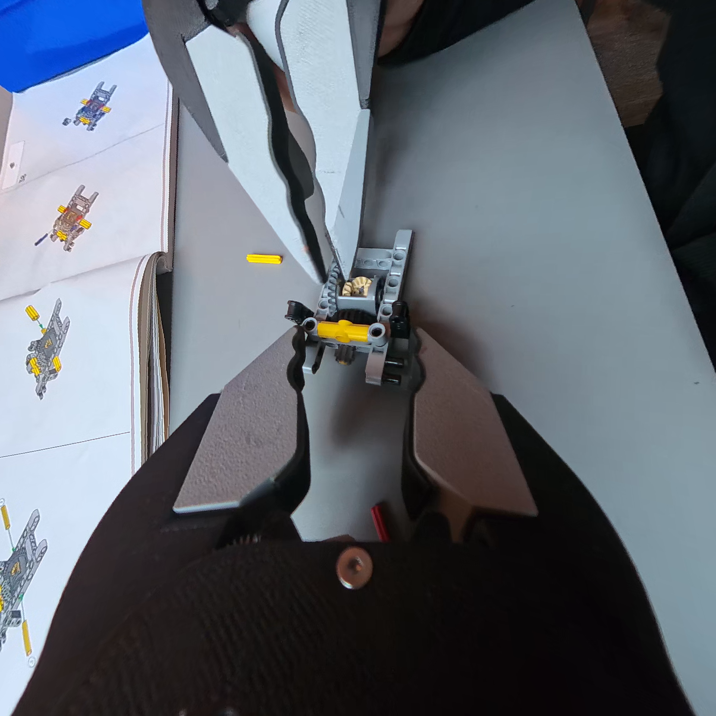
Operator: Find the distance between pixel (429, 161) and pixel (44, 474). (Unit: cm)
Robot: 29.6 centimetres
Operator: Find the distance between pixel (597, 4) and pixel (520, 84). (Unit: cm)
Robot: 149.5 centimetres
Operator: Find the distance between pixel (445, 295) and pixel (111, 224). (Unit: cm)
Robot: 25.1 centimetres
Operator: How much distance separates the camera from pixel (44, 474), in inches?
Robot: 7.1 inches
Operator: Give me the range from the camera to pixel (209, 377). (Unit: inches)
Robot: 6.9 inches
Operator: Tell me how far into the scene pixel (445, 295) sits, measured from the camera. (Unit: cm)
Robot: 15.5 centimetres
